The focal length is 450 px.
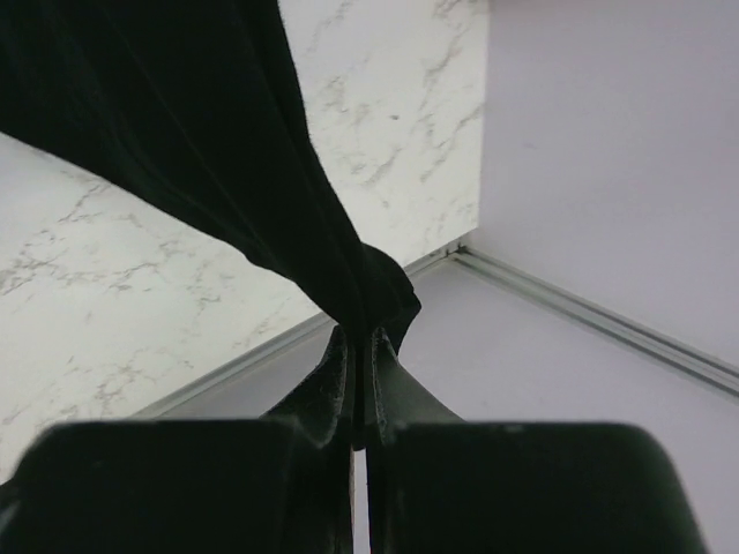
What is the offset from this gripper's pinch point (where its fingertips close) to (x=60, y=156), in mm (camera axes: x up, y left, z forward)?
(112, 228, 186)

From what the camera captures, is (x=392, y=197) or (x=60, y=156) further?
(x=392, y=197)

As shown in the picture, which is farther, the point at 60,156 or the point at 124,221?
the point at 124,221

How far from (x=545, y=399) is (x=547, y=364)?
61 millimetres

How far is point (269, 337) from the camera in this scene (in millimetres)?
568

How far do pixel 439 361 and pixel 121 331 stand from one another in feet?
1.26

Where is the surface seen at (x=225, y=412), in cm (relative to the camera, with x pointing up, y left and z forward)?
(-16.9, 17.8, 56.5)

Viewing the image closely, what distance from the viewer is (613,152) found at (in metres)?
0.54

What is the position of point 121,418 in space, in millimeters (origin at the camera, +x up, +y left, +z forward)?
(-151, 264, 481)

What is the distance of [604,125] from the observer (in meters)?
0.54

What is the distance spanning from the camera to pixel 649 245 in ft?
1.82

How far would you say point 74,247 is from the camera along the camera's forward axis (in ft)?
1.27

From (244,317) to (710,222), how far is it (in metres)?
0.54

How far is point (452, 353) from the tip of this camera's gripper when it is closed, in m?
0.49

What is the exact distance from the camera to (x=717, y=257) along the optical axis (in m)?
0.50

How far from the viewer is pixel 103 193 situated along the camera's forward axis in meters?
0.39

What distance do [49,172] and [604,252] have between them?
0.63 metres

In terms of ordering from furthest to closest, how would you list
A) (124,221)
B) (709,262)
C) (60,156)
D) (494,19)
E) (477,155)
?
(477,155)
(494,19)
(709,262)
(124,221)
(60,156)

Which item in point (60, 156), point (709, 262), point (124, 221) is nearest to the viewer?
point (60, 156)

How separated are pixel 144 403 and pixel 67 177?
254mm

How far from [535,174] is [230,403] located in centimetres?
52.0

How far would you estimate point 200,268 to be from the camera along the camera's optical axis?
1.546ft

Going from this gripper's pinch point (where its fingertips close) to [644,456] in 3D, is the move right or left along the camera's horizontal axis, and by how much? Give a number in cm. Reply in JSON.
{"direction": "right", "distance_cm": 2.2}

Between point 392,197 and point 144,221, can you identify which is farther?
point 392,197

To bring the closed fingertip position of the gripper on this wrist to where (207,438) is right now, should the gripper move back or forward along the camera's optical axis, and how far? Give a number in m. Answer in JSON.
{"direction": "back", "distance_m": 0.115}

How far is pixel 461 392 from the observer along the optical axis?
564mm

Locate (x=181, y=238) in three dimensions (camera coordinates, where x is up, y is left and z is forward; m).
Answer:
(0.039, 0.184, 0.446)
